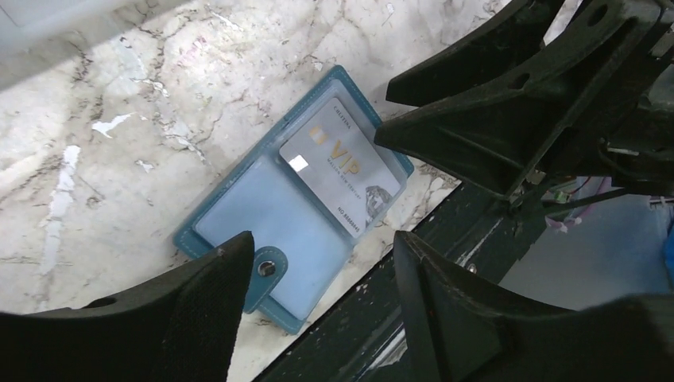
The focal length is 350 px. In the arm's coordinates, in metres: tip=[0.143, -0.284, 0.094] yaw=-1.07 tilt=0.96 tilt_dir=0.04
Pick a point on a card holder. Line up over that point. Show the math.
Card holder: pixel (265, 202)
Spot straight below the gripper: (262, 220)
Gap right in the picture ≈ 0.002 m
Gap up in the picture ≈ 0.010 m
Picture right, in the arm's axes = (cos(yaw), sin(yaw)) = (cos(-1.07), sin(-1.07)) = (0.480, -0.877)
Picture up, in the arm's axes = (-sin(yaw), cos(yaw)) = (0.877, 0.480)
Move = gap right × picture right + gap up × picture up = 0.002 × (0.480, -0.877) + 0.010 × (0.877, 0.480) = (0.010, 0.003) m
New position = tip + move = (0.143, -0.284) + (0.010, 0.003) = (0.153, -0.281) m
Length of the move = √(0.010² + 0.003²) = 0.010 m
Already lined up (within 0.02 m)? 0.010 < 0.02, so yes
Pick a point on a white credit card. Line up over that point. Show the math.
White credit card: pixel (328, 153)
Spot straight below the gripper: (262, 220)
Gap right in the picture ≈ 0.045 m
Gap up in the picture ≈ 0.041 m
Picture right, in the arm's axes = (cos(yaw), sin(yaw)) = (cos(-1.07), sin(-1.07)) = (0.480, -0.877)
Picture up, in the arm's axes = (-sin(yaw), cos(yaw)) = (0.877, 0.480)
Move = gap right × picture right + gap up × picture up = 0.045 × (0.480, -0.877) + 0.041 × (0.877, 0.480) = (0.058, -0.020) m
New position = tip + move = (0.143, -0.284) + (0.058, -0.020) = (0.201, -0.304) m
Length of the move = √(0.058² + (-0.020)²) = 0.061 m
Already lined up (within 0.02 m)? 0.061 ≥ 0.02, so no
